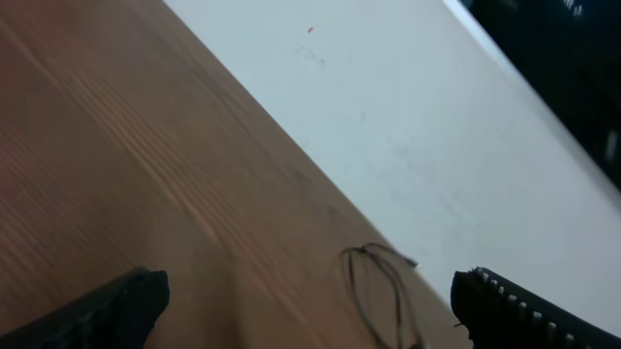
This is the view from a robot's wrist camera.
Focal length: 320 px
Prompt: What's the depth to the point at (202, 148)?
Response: ~395 millimetres

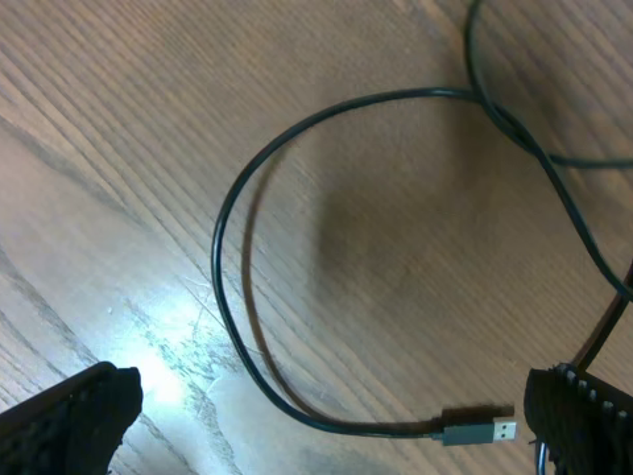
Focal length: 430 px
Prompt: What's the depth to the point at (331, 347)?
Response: ~231 millimetres

